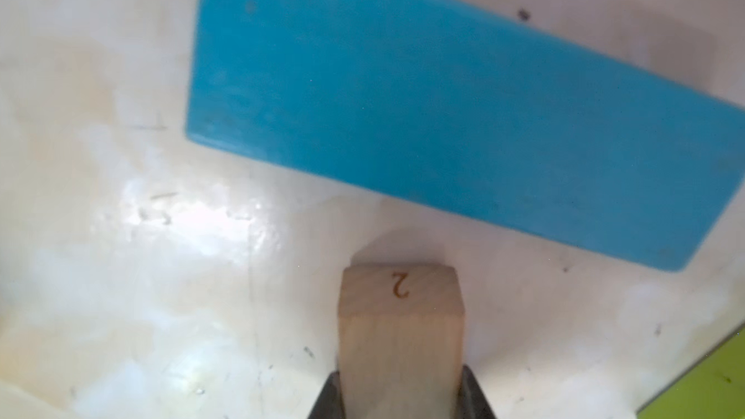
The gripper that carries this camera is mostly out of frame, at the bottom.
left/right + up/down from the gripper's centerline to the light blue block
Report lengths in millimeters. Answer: left 5 mm and up 76 mm
